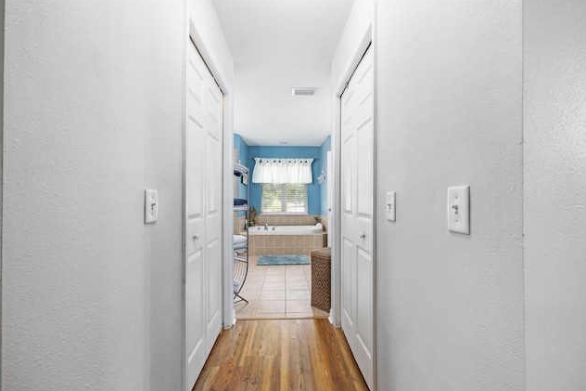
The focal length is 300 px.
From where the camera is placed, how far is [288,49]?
248 centimetres

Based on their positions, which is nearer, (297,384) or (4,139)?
(4,139)

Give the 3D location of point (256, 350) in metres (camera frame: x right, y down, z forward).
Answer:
(-0.26, 1.09, 2.09)

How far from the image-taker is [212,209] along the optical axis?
2067 millimetres

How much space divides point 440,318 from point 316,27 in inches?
81.1

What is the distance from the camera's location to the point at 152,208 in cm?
107

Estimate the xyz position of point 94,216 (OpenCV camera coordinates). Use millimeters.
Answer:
(-501, 54, 746)

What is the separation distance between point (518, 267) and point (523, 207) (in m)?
0.11

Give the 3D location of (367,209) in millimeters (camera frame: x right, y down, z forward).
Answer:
(426, 79, 1696)

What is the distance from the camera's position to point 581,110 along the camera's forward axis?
521mm

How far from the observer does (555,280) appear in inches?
21.0

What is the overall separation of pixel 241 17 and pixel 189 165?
1.18m

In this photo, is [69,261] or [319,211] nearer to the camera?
[69,261]

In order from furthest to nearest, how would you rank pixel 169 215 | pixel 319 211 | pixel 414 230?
pixel 319 211
pixel 169 215
pixel 414 230

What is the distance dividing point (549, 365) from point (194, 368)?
1649 mm

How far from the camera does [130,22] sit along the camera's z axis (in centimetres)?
91

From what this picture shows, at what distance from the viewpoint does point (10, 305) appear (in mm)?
509

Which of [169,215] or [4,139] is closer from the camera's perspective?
[4,139]

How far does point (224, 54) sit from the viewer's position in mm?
2307

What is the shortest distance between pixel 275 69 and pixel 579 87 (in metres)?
2.64

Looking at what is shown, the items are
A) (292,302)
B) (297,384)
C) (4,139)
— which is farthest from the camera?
(292,302)

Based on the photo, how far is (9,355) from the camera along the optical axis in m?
0.51

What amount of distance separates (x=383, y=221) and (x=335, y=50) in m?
1.75
